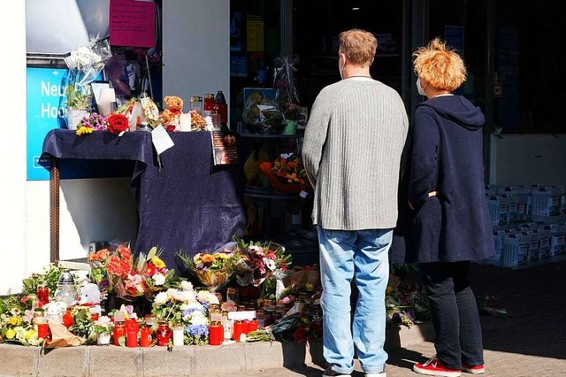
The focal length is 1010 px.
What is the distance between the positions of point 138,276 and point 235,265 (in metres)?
0.69

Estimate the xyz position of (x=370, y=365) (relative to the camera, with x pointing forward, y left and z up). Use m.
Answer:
(5.88, -0.51, -1.03)

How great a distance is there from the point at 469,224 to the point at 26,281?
129 inches

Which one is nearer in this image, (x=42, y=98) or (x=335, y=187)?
(x=335, y=187)

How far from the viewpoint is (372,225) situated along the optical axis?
5.68 m

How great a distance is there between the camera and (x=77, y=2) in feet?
26.1

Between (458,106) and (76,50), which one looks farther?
(76,50)

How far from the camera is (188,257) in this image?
24.6 ft

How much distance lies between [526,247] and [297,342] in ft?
14.8

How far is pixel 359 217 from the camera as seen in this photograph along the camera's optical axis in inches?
223

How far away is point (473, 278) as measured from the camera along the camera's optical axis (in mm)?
9602

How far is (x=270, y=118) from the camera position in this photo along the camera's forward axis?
8.15m

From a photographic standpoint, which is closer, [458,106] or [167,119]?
[458,106]

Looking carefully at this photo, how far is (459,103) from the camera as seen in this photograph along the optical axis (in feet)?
19.7

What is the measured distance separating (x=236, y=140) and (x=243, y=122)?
0.63 m

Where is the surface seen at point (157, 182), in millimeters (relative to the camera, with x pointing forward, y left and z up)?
(7383, 915, 42)

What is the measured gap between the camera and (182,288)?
6949 mm

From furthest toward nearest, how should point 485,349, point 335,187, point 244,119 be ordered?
point 244,119 → point 485,349 → point 335,187

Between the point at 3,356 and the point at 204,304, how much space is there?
4.40 feet

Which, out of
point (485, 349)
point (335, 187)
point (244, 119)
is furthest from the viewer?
point (244, 119)

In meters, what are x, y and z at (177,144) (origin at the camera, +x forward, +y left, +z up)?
(7.47, 0.78, 0.32)

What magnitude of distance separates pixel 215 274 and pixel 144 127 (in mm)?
1228

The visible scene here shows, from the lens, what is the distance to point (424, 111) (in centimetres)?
589
